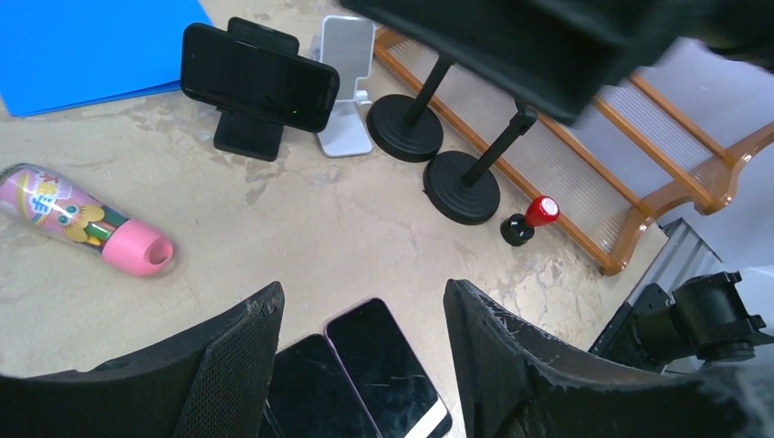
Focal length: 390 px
Which word wrongly describes where the pink-capped bottle at (41, 198) is relative to the phone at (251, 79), right or left? right
A speaker who always confuses left and right asks for 'the left one' of the phone and the pink-capped bottle at (41, 198) in this picture. Which do they actually want, the phone or the pink-capped bottle at (41, 198)? the phone
